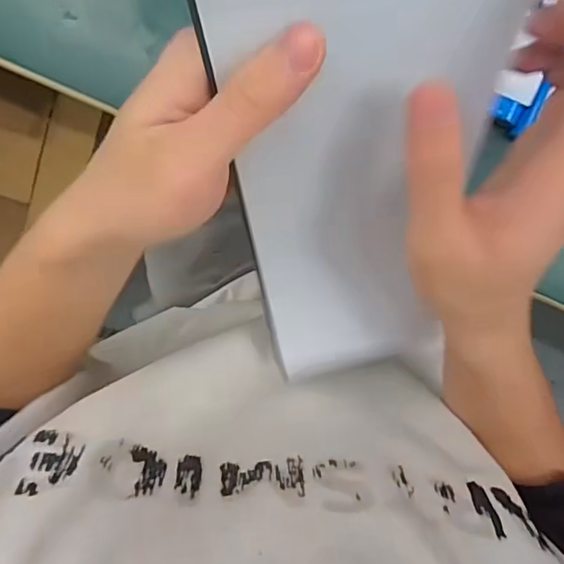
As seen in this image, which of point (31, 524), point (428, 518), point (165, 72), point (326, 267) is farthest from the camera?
point (326, 267)

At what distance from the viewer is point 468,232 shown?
0.639 ft

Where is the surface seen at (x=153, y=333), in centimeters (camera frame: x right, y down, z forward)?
(-10.9, 4.3, 45.0)

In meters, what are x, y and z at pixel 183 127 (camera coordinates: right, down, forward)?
(-0.033, -0.053, 0.174)

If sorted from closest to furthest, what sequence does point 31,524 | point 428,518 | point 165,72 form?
point 165,72 < point 31,524 < point 428,518

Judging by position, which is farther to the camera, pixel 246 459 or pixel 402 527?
pixel 246 459

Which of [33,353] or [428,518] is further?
[33,353]

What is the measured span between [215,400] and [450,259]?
165mm

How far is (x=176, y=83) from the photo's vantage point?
0.177 metres

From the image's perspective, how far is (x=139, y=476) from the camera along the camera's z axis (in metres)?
0.246

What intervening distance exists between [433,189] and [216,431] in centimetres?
17.6

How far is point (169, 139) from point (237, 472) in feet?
0.547

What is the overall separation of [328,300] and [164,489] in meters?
0.132

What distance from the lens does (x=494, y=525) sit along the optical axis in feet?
0.828

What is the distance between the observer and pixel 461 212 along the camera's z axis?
0.630 feet

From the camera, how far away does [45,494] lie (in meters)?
0.228

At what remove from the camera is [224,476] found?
25.6 centimetres

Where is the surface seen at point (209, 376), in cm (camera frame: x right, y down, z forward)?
(-4.4, 5.7, 32.0)

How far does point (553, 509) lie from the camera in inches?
12.20

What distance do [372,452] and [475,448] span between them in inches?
2.88

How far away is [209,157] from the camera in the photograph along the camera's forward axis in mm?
173

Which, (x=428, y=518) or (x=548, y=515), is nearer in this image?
(x=428, y=518)

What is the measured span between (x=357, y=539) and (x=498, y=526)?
0.264 feet
